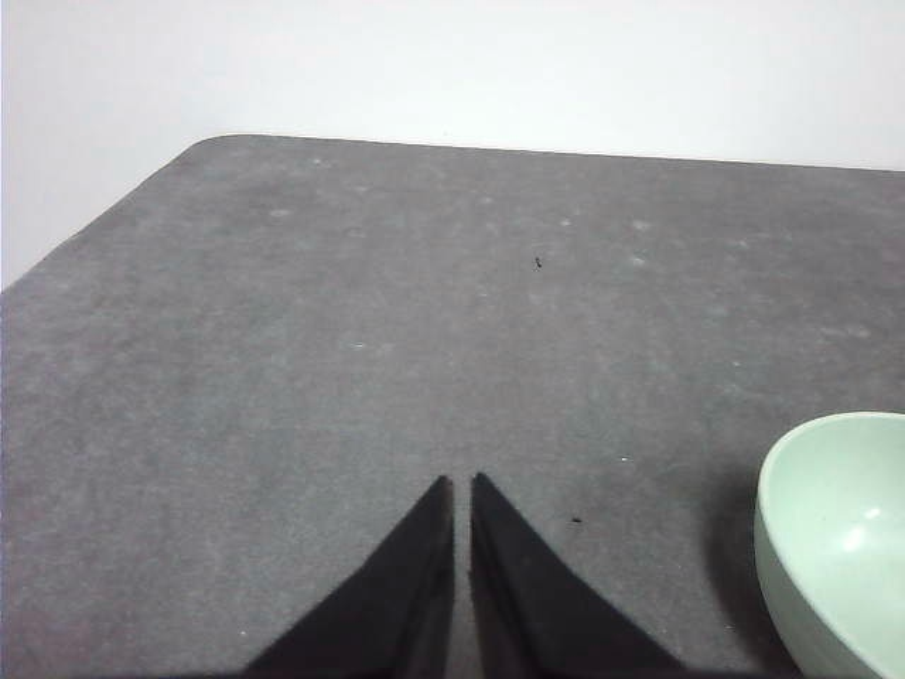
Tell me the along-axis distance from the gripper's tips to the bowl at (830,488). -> 11.1 centimeters
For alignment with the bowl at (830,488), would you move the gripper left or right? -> right
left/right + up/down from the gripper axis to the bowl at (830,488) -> right: 14.2 centimeters, then down: 7.1 centimeters
